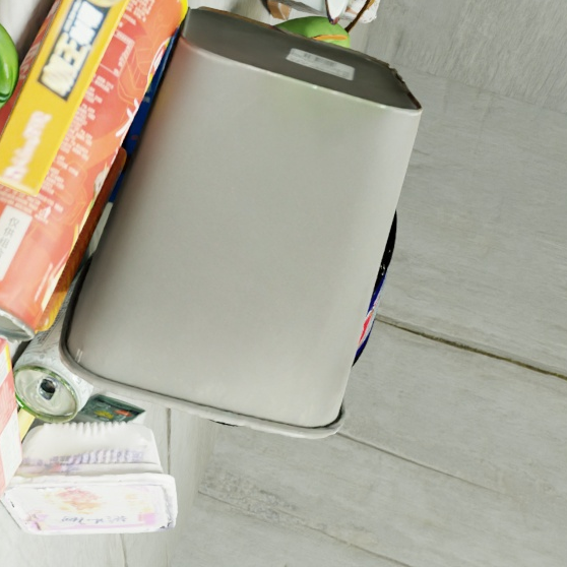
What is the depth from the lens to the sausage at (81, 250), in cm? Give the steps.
Opposite edges: (125, 149), (42, 330)
Real span parallel to the image plane ≈ 14.5 cm
Span in the image = sqrt((125 - 42)^2 + (330 - 149)^2) = 199 px
Focal length ≈ 930 px
Distance from the camera = focal length * real span / span in the image = 930 * 14.5 / 199 = 67.8 cm
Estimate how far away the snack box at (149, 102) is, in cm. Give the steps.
Opposite edges: (177, 28), (110, 200)
Real span parallel to the image plane ≈ 15.0 cm
Span in the image = sqrt((177 - 110)^2 + (200 - 28)^2) = 185 px
Distance from the camera = focal length * real span / span in the image = 930 * 15.0 / 185 = 75.4 cm
